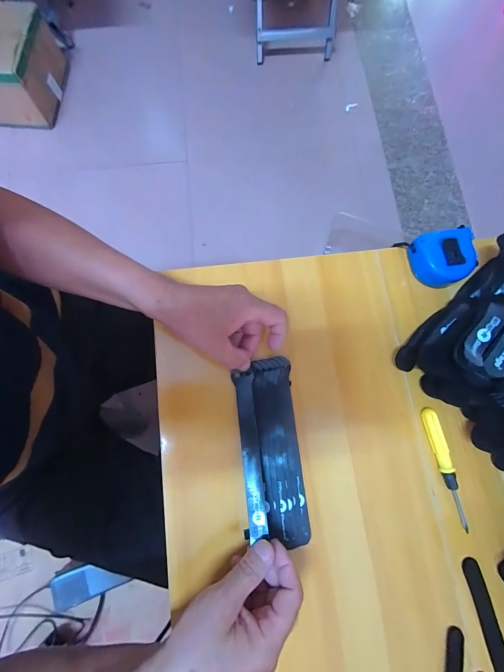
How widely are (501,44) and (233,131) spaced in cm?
121.0

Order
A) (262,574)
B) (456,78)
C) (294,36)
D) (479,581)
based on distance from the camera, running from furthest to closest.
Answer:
1. (456,78)
2. (294,36)
3. (479,581)
4. (262,574)

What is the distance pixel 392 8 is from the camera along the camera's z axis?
46.79 inches

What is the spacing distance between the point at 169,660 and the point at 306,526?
157 mm

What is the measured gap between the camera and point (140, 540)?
0.41 m

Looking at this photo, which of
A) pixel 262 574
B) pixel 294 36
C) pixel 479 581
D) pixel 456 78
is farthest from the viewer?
pixel 456 78

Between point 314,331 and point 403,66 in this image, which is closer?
point 314,331

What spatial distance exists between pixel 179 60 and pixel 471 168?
1446mm

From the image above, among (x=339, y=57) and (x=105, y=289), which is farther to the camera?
(x=339, y=57)

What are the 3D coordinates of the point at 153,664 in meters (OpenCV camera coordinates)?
(-0.077, 0.255, 0.219)

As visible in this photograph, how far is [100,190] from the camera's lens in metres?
1.02

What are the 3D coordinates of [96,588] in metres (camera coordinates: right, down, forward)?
(-0.261, 0.424, 0.472)

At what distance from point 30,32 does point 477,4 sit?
172.4 centimetres

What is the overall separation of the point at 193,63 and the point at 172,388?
4.664 feet

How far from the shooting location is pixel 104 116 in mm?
1027

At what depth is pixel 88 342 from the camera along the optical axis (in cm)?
44.9

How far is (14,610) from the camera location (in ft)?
1.63

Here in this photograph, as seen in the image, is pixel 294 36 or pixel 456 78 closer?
pixel 294 36

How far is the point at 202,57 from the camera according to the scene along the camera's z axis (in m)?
1.19

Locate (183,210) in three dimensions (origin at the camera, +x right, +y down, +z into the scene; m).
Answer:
(-0.267, -0.486, 1.092)

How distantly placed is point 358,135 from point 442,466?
1154 millimetres

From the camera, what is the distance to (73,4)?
112.5 cm

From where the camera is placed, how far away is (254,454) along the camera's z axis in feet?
1.07
